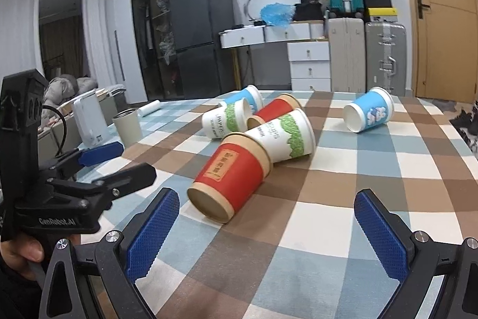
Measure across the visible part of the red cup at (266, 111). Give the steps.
Physical span ~ 9.5 cm
Endpoints: (247, 120), (296, 99)
Span in the image = sqrt((296 - 247)**2 + (120 - 99)**2) = 53 px
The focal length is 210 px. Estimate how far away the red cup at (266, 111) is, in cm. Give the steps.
Depth = focal length * physical span / span in the image = 210 * 9.5 / 53 = 37.6 cm
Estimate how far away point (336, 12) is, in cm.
146.3
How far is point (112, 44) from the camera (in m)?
2.363
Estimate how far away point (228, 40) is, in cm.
179.2
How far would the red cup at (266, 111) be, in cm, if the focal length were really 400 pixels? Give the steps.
Depth = focal length * physical span / span in the image = 400 * 9.5 / 53 = 71.7 cm
